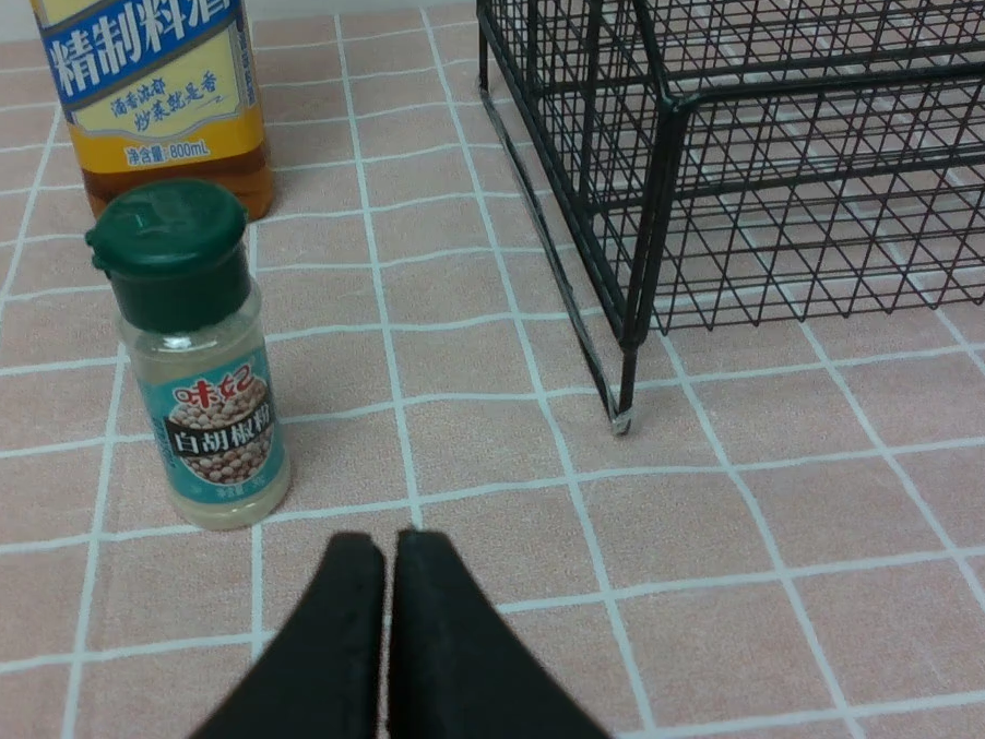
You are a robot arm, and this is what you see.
the white pepper shaker width across = 0.035 meters
